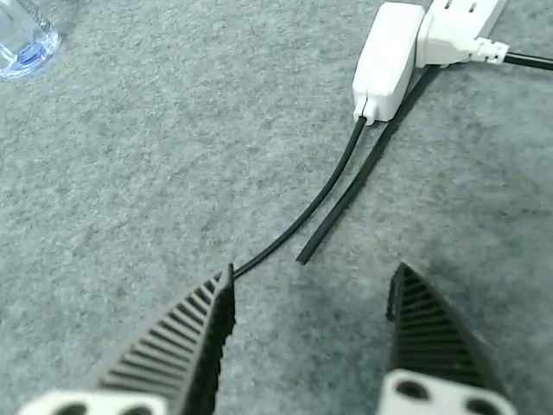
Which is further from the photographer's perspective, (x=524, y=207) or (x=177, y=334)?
(x=524, y=207)

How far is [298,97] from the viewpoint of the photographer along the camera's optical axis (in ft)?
0.74

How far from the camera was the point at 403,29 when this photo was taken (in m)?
0.18

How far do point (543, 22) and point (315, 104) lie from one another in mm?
125

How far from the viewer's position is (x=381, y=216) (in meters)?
0.17

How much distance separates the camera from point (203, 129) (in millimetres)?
235

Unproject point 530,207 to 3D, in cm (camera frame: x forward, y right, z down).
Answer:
(15.8, 10.3, -0.1)

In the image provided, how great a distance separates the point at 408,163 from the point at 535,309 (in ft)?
0.26

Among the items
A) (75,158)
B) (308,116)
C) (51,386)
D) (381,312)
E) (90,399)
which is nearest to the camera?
(90,399)

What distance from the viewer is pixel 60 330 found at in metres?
0.19

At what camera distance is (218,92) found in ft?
0.81

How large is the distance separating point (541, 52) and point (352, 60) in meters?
0.09

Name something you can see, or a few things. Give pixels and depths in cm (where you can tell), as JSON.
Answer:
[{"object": "black cable", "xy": [295, 225]}, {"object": "white extension socket", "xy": [386, 56], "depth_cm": 17.8}]

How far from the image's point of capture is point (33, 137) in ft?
0.92

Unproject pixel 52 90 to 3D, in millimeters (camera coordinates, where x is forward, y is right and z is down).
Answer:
(303, -172, -92)

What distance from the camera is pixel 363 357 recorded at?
149 mm

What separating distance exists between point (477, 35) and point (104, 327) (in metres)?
0.23

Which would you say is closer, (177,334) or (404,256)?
(177,334)
